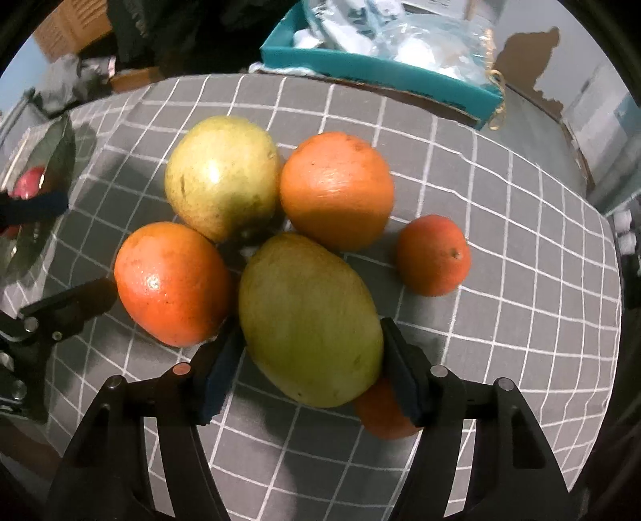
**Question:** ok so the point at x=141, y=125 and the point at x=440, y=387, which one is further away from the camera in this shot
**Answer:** the point at x=141, y=125

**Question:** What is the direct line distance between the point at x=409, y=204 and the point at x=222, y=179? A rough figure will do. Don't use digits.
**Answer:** five inches

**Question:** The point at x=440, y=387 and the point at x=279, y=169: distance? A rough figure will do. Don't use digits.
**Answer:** five inches

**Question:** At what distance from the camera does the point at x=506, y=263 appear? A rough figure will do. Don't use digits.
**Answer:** six inches

